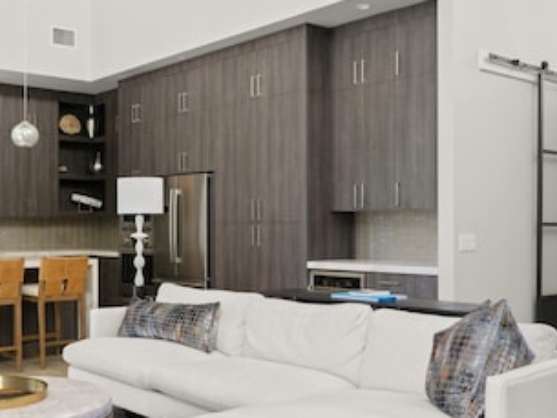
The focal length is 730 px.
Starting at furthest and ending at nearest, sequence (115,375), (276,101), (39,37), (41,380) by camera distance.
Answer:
(39,37)
(276,101)
(115,375)
(41,380)

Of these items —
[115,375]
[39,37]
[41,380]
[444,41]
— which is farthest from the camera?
[39,37]

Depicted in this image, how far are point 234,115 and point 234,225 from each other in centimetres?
104

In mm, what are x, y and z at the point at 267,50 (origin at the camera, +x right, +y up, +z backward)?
(-114, 1424, -6632)

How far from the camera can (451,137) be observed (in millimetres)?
5432

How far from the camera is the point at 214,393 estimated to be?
11.4 feet

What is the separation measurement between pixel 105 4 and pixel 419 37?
3887mm

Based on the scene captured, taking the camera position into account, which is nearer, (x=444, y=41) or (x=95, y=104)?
(x=444, y=41)

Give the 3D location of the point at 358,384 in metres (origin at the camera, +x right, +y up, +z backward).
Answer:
(0.38, -0.85, -3.57)

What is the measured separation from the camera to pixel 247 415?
2670mm

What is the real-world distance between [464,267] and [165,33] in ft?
12.4

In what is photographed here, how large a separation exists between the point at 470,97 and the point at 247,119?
2.05 m

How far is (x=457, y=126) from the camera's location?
17.9 feet

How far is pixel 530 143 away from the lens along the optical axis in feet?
20.4

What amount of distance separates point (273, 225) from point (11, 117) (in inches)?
144

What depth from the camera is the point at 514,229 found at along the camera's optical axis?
19.7 ft

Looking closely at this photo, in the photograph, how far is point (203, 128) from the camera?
23.7 feet

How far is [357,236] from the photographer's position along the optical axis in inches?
266

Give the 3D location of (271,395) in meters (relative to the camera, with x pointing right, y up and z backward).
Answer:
(-0.04, -0.85, -3.31)

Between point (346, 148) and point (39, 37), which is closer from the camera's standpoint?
point (346, 148)

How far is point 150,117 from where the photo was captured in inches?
312

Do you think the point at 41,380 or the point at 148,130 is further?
the point at 148,130

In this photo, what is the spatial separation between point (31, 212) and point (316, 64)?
3.89 metres
